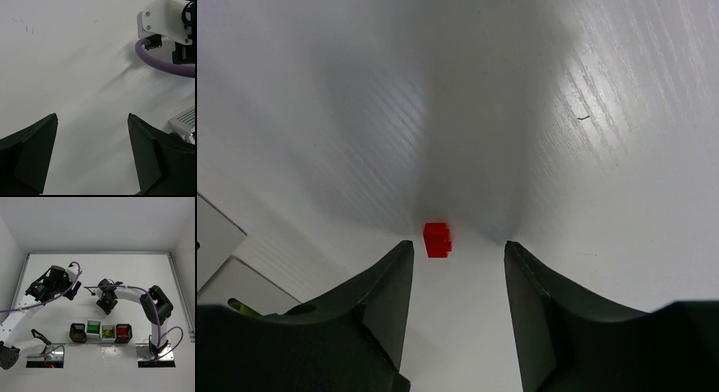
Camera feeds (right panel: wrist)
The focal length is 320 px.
The lateral shift required before the jaws line up with the small red lego @ (437,239) is 0.01 metres left.
